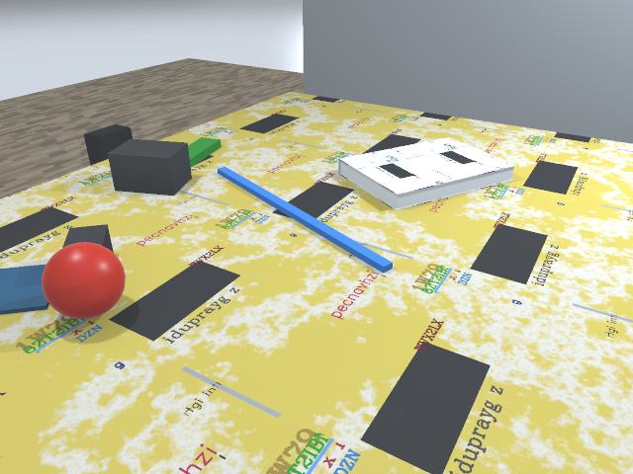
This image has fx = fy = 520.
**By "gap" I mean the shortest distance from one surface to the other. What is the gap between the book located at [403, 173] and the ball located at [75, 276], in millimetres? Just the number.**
283

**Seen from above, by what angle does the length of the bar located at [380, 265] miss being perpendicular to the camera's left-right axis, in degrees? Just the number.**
39

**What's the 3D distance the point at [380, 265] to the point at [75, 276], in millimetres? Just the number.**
238

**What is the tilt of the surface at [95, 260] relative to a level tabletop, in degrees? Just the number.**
37

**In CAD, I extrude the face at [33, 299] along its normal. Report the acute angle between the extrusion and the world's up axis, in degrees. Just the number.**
0

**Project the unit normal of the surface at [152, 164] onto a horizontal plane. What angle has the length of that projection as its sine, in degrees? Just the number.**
90

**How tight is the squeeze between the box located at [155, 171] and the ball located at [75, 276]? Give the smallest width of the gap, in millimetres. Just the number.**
184

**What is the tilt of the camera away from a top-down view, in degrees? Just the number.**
61

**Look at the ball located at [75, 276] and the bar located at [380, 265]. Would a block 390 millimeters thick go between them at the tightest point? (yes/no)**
no

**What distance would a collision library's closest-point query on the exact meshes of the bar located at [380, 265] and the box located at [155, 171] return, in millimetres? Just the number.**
33

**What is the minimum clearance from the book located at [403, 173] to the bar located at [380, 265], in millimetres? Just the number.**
86

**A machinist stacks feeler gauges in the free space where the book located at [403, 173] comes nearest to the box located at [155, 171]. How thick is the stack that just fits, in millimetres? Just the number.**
179

